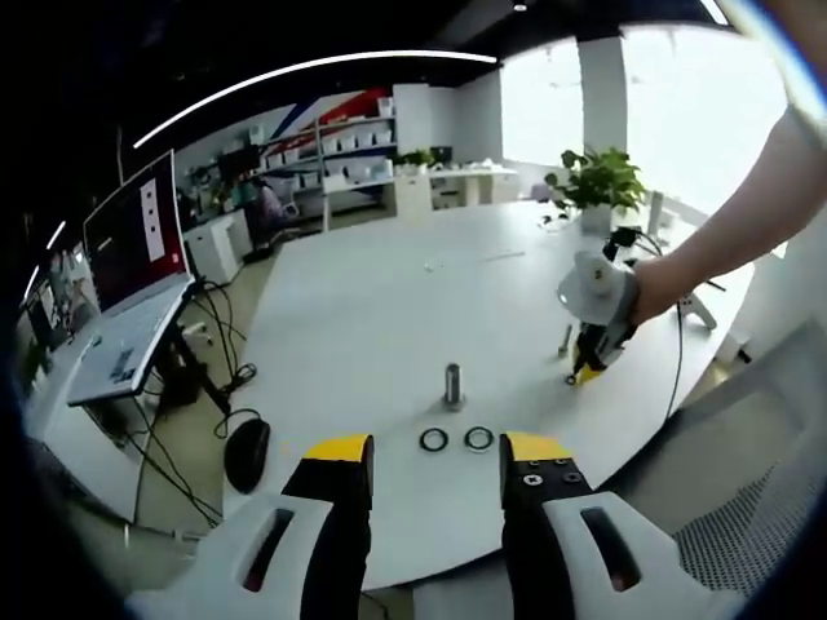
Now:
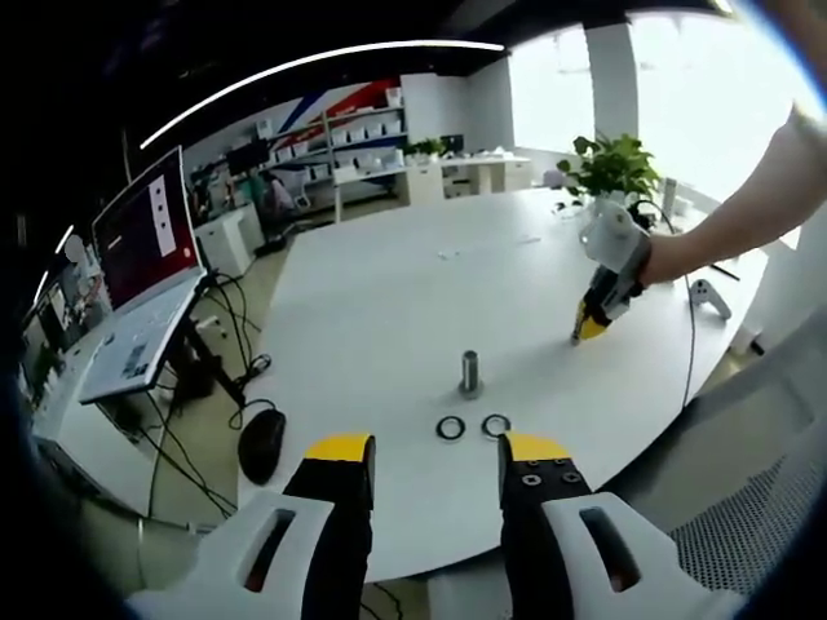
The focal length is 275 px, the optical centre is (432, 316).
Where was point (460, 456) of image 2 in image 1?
[444, 468]
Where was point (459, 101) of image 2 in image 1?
[449, 112]
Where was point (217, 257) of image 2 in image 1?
[205, 263]
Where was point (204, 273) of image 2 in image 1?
[192, 279]
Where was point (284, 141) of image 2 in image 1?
[275, 148]
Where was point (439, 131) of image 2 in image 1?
[429, 141]
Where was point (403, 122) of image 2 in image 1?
[394, 132]
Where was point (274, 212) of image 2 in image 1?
[263, 219]
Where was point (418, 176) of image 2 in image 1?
[406, 186]
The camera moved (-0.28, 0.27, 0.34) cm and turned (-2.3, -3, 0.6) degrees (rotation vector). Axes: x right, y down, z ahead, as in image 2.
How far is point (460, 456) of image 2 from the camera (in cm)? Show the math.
Same point in image 1: (444, 468)
Lens distortion: too large to triangulate
Estimated depth ≈ 27.1 cm
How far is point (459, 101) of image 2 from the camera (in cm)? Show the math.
Same point in image 1: (449, 112)
Lens distortion: too large to triangulate
Estimated depth ≈ 409.8 cm
